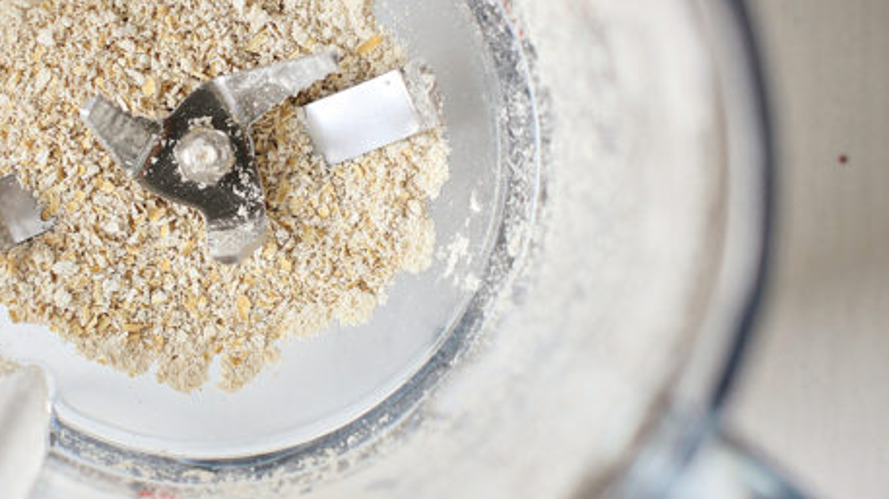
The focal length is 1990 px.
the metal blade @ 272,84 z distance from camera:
37 cm.
